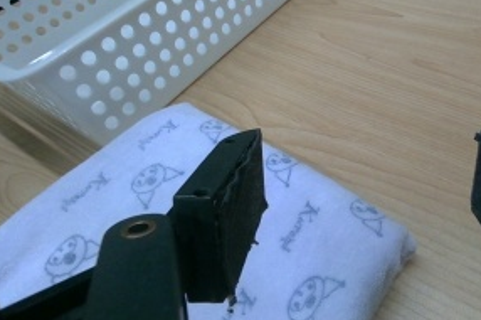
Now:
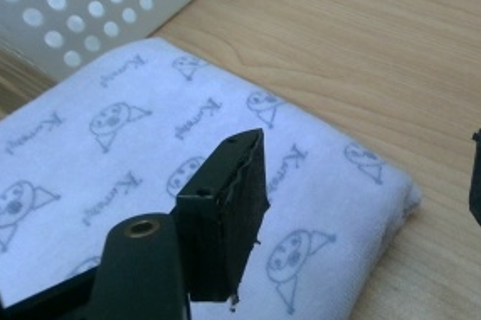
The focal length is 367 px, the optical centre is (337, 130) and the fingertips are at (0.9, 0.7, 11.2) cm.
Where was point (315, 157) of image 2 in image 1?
[325, 213]
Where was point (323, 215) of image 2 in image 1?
[333, 263]
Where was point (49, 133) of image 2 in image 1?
[97, 192]
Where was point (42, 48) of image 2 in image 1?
[89, 115]
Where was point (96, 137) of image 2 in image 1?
[137, 195]
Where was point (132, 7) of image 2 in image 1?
[162, 76]
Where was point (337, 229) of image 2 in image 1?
[346, 276]
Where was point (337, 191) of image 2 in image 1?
[345, 242]
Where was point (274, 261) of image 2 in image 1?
[294, 304]
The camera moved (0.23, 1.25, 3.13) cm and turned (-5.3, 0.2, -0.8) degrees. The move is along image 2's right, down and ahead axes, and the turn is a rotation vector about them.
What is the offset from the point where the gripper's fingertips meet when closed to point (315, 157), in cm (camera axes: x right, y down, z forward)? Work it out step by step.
Match in image 1: (325, 213)
Lens distortion: small
With the camera's turn undone = (325, 213) rotated by (5.3, -0.2, 0.8) degrees = (323, 178)
Shift in y = 178 - 157 = 21 px
Pixels from centre = 178 - 130 = 48 px
Depth = (focal length × move down - pixels from centre × move ahead) / shift = (367 × 1.25 - 48 × 3.13) / 21 = (458.75 - 150.24) / 21 = 308.51 / 21 = 14.7 cm
Right of the camera = (x - centre x) × depth / focal length = (315 - 337) × 14.7 / 367 = -0.9 cm
Down from the camera = (y - centre y) × depth / focal length = (157 - 130) × 14.7 / 367 = 1.1 cm
From the fingertips = (right, down, depth) - fingertips = (-0.9, 1.1, 14.7) - (0.9, 0.7, 11.2) = (-1.8, 0.4, 3.5) cm
Would the fingertips close on that exact spot? no
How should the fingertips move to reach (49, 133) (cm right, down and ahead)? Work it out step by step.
Match in image 1: (97, 192)
Lens distortion: small
With the camera's turn undone = (97, 192) rotated by (5.3, -0.2, 0.8) degrees = (97, 154)
Shift in x = 97 - 49 = 48 px
Pixels from centre = 97 - 337 = -240 px
Depth = (focal length × move right - pixels from centre × move ahead) / shift = (367 × 0.23 - (-240) × 3.13) / 48 = (84.41 - (-751.2)) / 48 = 835.61 / 48 = 17.4 cm
Right of the camera ≈ -13.8 cm
Down from the camera ≈ 0.1 cm
From the fingertips = (right, down, depth) - fingertips = (-13.8, 0.1, 17.4) - (0.9, 0.7, 11.2) = (-14.7, -0.6, 6.2) cm
Would the fingertips close on that exact spot? no
